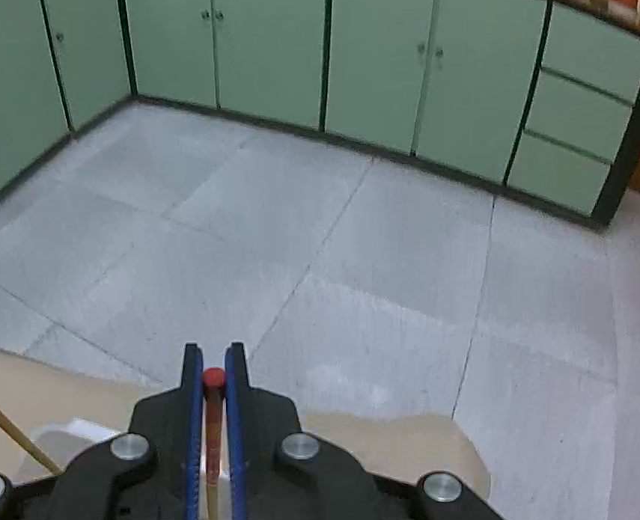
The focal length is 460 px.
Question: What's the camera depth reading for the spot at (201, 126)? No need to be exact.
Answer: The photo places the spot at (201, 126) at a depth of 185 centimeters.

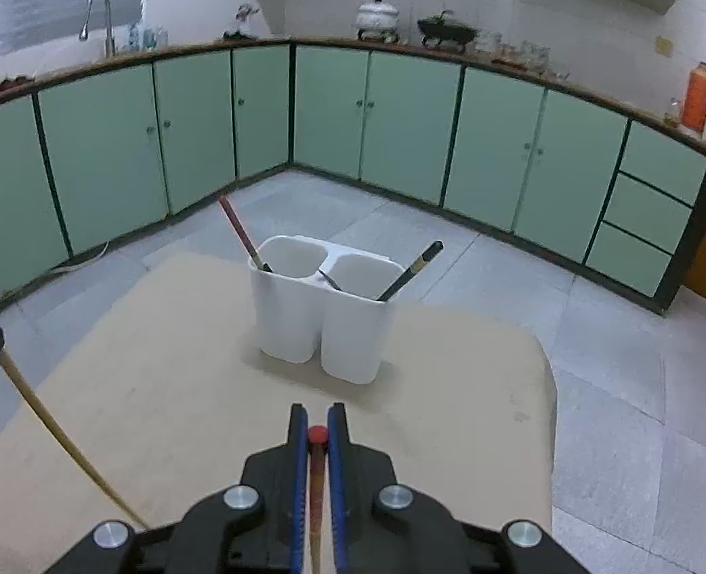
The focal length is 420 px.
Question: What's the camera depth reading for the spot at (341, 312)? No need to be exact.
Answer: The photo places the spot at (341, 312) at a depth of 39 centimeters.

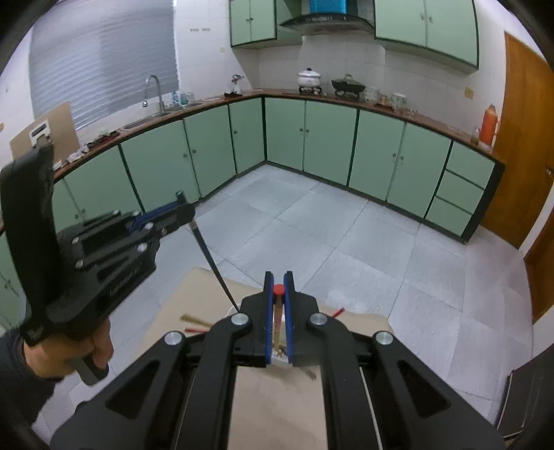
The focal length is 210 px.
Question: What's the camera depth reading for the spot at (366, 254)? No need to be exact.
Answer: The photo places the spot at (366, 254) at a depth of 128 centimeters.

